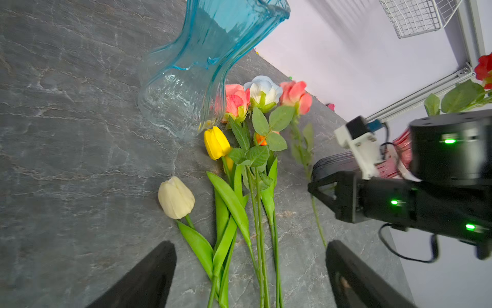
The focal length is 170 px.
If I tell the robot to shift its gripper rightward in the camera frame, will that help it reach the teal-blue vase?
no

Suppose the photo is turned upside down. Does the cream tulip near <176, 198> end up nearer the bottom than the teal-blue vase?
no

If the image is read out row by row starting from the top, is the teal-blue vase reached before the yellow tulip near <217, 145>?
yes

